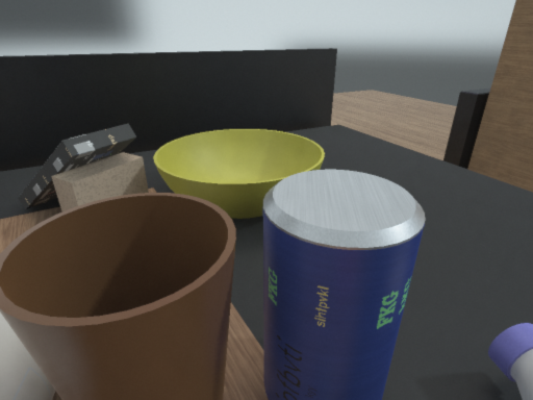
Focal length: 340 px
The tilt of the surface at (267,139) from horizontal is 72°.
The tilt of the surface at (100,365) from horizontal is 84°.
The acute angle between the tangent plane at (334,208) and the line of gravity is 90°.
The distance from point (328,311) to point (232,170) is 344 mm.
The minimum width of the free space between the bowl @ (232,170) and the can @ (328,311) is 117 mm.
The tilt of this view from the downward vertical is 63°.
